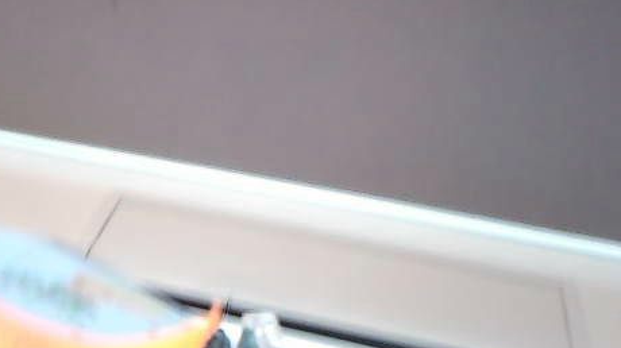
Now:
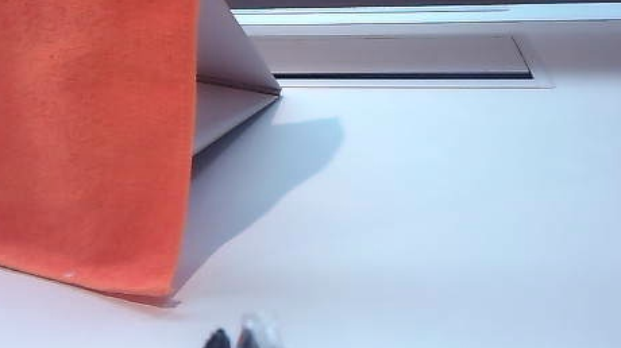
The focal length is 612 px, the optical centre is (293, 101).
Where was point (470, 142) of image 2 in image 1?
out of view
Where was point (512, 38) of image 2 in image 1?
[560, 290]
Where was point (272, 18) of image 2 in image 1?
[277, 190]
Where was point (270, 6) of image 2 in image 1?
[277, 180]
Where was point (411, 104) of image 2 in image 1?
out of view
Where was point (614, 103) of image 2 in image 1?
out of view
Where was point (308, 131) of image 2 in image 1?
out of view
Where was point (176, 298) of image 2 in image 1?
out of view
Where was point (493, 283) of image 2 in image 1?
out of view
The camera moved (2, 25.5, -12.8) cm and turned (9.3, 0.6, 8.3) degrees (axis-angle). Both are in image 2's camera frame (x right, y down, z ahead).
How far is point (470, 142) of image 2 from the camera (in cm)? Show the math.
Match in image 1: out of view, so can't triangulate
Estimated depth: about 42.9 cm
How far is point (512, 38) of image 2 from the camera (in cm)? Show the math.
Match in image 1: (560, 290)
Lens distortion: small
Without the rotation = (560, 290) rotated by (-9.3, -0.6, -8.3) degrees = (602, 360)
Disparity in y = 360 - 38 = 322 px
Pixels from centre = 360 - 101 = 259 px
Depth = (focal length * move down - pixels from centre * move ahead) / disparity = (612 * 25.5 - 259 * (-12.8)) / 322 = (15606 - (-3315.2)) / 322 = 18921.2 / 322 = 58.8 cm
